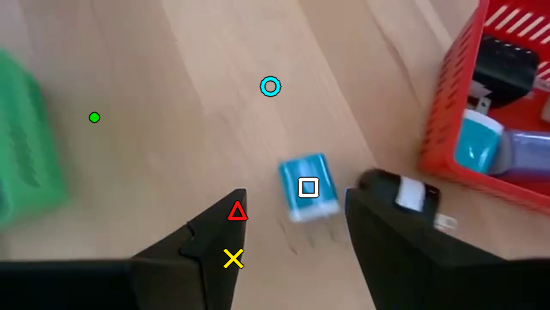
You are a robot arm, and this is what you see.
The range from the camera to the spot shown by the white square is 15.2 cm.
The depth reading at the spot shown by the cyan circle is 19.2 cm.
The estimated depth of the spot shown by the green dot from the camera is 18.4 cm.
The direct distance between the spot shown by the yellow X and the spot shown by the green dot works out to 15.7 cm.
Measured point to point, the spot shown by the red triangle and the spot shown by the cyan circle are 12.4 cm apart.
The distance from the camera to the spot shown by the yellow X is 8.4 cm.
